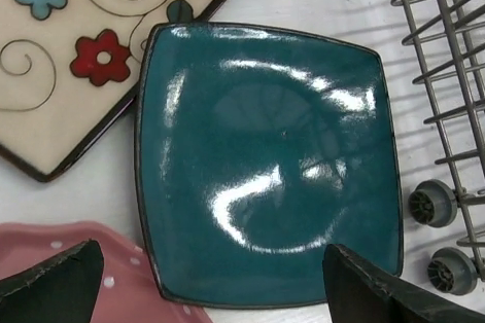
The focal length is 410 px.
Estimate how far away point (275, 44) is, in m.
0.274
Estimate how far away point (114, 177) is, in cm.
25.7
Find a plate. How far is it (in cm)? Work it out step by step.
Pixel: (266, 162)
Edges: (269, 28), (269, 307)
Size in the image = 307 − 28 = 279 px
True size ≈ 18.4 cm
Depth = focal length × true size ÷ size in the image = 410 × 18.4 ÷ 279 = 27.0 cm
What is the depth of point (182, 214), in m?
0.244
